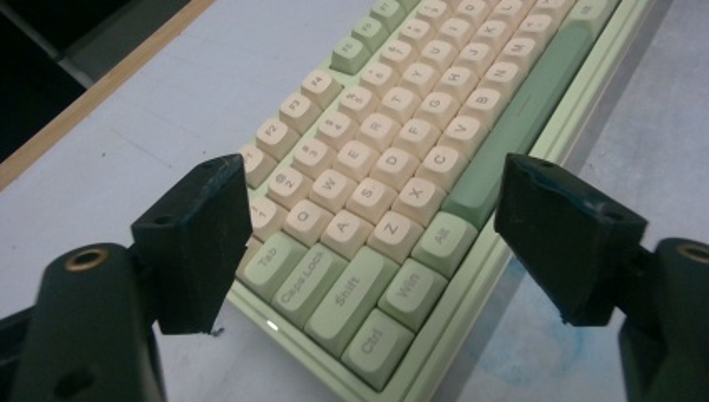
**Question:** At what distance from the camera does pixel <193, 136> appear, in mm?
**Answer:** 270 mm

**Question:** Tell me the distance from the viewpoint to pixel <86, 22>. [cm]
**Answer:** 129.3 cm

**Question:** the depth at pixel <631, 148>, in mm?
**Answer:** 165 mm

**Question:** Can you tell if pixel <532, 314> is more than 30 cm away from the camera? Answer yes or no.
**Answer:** No

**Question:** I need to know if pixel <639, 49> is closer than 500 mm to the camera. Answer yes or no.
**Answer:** Yes

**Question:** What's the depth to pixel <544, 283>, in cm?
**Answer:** 8.9 cm

